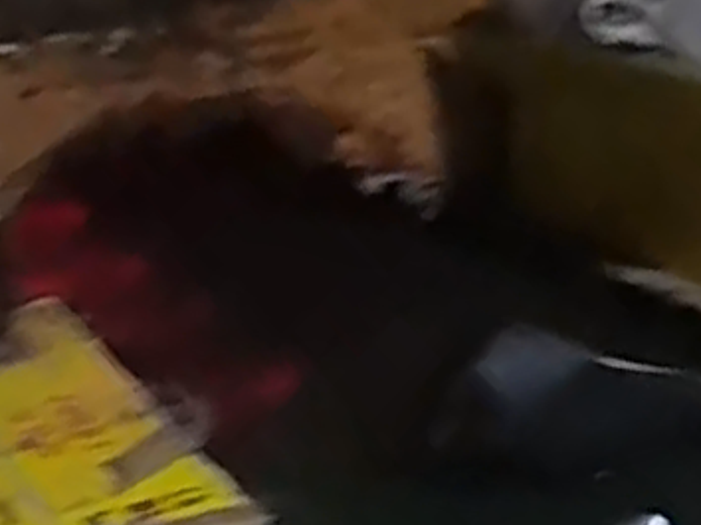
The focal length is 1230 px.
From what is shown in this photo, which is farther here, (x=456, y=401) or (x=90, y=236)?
(x=90, y=236)

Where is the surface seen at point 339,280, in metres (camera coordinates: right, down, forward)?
(-0.013, 0.021, 1.428)

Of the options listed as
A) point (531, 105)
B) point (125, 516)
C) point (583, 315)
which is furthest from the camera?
point (583, 315)

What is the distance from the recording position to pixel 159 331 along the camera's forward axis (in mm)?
1369

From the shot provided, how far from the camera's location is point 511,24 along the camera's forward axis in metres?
1.24

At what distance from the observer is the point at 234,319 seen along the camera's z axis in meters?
1.41

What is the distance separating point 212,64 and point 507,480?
0.53 metres

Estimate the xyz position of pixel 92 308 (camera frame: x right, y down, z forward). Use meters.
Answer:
(-0.269, 0.048, 1.284)

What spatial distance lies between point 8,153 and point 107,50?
0.13 m

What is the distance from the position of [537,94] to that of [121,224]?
423 mm

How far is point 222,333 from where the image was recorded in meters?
1.41

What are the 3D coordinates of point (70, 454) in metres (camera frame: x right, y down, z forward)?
(-0.192, 0.132, 0.837)

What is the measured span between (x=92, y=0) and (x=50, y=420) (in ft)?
1.41

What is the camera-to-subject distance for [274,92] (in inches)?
46.49

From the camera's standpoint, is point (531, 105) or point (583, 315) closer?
point (531, 105)

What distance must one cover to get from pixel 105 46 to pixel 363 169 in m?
0.30

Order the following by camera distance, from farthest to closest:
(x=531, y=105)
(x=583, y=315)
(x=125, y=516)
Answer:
(x=583, y=315)
(x=531, y=105)
(x=125, y=516)

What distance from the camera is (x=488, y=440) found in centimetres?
76.1

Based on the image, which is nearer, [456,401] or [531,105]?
[456,401]

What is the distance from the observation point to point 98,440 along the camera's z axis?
0.85 m

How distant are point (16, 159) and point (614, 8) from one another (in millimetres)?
525

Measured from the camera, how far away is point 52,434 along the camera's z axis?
33.89 inches

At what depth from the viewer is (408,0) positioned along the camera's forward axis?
3.856ft
